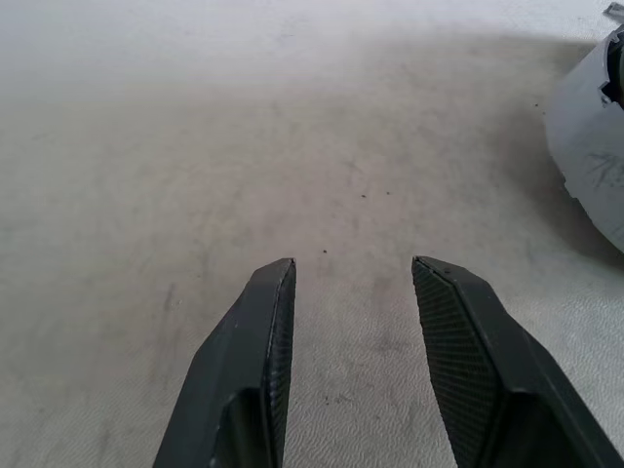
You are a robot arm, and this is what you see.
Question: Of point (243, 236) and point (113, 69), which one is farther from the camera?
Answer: Point (113, 69)

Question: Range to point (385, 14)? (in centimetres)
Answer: 20.2 centimetres

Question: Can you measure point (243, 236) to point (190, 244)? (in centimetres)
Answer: 1.6 centimetres

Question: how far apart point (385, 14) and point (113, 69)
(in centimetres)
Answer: 13.7 centimetres

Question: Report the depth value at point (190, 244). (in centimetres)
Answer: 11.6 centimetres

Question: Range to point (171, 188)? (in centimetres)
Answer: 12.8 centimetres

